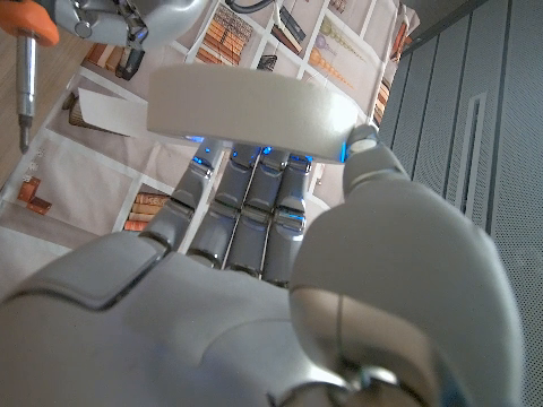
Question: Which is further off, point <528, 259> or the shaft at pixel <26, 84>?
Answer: Point <528, 259>.

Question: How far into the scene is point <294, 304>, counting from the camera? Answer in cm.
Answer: 5.5cm.

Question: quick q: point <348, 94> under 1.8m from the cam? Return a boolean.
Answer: True

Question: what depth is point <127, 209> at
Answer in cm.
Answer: 54.1cm.

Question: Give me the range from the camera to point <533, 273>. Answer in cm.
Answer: 102.8cm.

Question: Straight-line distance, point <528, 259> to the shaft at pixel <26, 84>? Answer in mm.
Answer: 1496mm.

